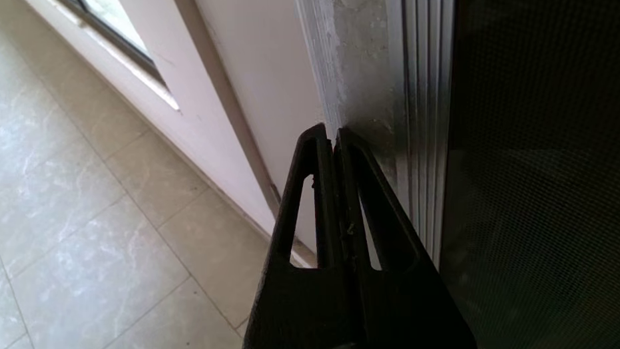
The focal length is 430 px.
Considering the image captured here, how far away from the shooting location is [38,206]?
1.936 meters

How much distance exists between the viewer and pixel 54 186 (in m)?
1.995

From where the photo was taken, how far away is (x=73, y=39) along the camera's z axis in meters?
2.339

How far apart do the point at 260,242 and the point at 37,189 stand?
1.204m

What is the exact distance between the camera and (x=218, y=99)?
92.6 cm

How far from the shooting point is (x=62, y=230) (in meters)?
1.818

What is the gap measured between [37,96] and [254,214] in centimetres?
186.1

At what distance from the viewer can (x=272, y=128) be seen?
34.40 inches

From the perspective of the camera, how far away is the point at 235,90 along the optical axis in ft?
2.953

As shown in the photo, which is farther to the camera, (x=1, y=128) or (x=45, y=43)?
(x=45, y=43)

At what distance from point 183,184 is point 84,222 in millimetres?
453

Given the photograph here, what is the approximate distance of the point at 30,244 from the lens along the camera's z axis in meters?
1.814

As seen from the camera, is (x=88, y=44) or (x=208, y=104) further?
(x=88, y=44)

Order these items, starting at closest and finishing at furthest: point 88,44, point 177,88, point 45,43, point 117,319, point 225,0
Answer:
1. point 225,0
2. point 177,88
3. point 117,319
4. point 88,44
5. point 45,43

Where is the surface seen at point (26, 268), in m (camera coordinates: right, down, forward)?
(-1.161, 0.384, 1.740)

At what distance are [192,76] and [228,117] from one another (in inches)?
4.96

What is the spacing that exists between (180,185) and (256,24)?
1.325 m

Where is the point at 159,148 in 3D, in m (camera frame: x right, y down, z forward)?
(-0.708, -0.126, 2.002)

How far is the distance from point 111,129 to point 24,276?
793 millimetres

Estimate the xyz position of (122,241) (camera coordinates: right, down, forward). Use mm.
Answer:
(-755, 266, 1722)

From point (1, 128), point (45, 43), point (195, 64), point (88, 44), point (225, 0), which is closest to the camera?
point (225, 0)

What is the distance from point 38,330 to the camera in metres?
1.555
